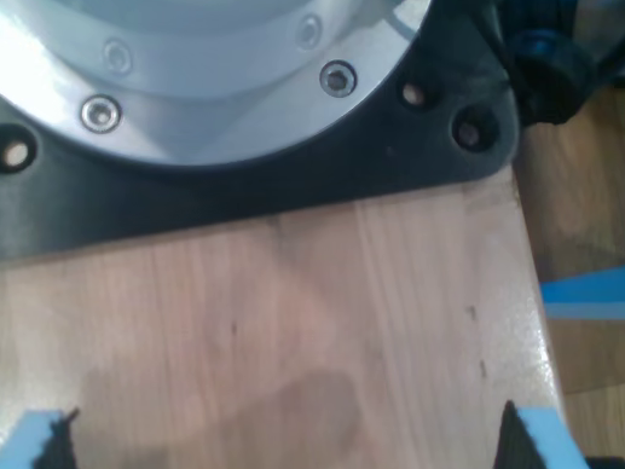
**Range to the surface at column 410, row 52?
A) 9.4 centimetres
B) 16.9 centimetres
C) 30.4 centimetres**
B) 16.9 centimetres

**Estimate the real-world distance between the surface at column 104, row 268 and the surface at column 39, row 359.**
2.5 centimetres

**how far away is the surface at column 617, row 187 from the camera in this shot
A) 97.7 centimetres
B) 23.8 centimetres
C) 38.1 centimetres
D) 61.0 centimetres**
A) 97.7 centimetres

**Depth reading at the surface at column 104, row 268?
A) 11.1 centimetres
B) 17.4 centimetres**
B) 17.4 centimetres

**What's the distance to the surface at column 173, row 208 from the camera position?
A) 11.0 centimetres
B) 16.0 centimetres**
B) 16.0 centimetres

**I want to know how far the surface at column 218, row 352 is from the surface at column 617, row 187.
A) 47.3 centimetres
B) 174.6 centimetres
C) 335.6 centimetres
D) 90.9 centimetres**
D) 90.9 centimetres

